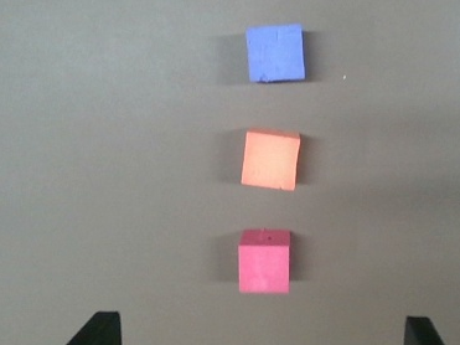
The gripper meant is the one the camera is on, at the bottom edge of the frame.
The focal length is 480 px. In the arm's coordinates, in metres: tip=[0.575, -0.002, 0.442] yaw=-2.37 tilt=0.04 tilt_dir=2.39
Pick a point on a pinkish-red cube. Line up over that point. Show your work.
Pinkish-red cube: at (263, 248)
Spot straight below the gripper: (284, 173)
Offset right in the picture ≈ -0.028 m
Offset up in the picture ≈ -0.092 m
Picture right, in the arm's axes = (cos(yaw), sin(yaw)) = (cos(-2.37), sin(-2.37)) = (-0.717, -0.697)
Picture up, in the arm's axes = (-sin(yaw), cos(yaw)) = (0.697, -0.717)
Move = offset right × picture right + offset up × picture up = -0.028 × (-0.717, -0.697) + (-0.092) × (0.697, -0.717) = (-0.044, 0.085) m
Goal = tip + move = (0.575, -0.002) + (-0.044, 0.085) = (0.531, 0.083) m
Distance to move = √((-0.044)² + 0.085²) = 0.096 m
Lined up before the move (within 0.02 m)? 0.096 ≥ 0.02, so no
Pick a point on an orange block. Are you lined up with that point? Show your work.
Orange block: at (272, 149)
Spot straight below the gripper: (284, 173)
Offset right in the picture ≈ -0.014 m
Offset up in the picture ≈ 0.027 m
Picture right, in the arm's axes = (cos(yaw), sin(yaw)) = (cos(-2.37), sin(-2.37)) = (-0.717, -0.697)
Picture up, in the arm's axes = (-sin(yaw), cos(yaw)) = (0.697, -0.717)
Move = offset right × picture right + offset up × picture up = -0.014 × (-0.717, -0.697) + 0.027 × (0.697, -0.717) = (0.029, -0.010) m
Goal = tip + move = (0.575, -0.002) + (0.029, -0.010) = (0.604, -0.012) m
Distance to move = √(0.029² + (-0.010)²) = 0.031 m
Lined up (within 0.02 m)? 0.031 ≥ 0.02, so no
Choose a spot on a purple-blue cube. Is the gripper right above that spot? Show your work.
Purple-blue cube: at (274, 47)
Spot straight below the gripper: (284, 173)
Offset right in the picture ≈ -0.008 m
Offset up in the picture ≈ 0.140 m
Picture right, in the arm's axes = (cos(yaw), sin(yaw)) = (cos(-2.37), sin(-2.37)) = (-0.717, -0.697)
Picture up, in the arm's axes = (-sin(yaw), cos(yaw)) = (0.697, -0.717)
Move = offset right × picture right + offset up × picture up = -0.008 × (-0.717, -0.697) + 0.140 × (0.697, -0.717) = (0.103, -0.095) m
Goal = tip + move = (0.575, -0.002) + (0.103, -0.095) = (0.678, -0.097) m
Distance to move = √(0.103² + (-0.095)²) = 0.140 m
Lined up (within 0.02 m)? 0.140 ≥ 0.02, so no
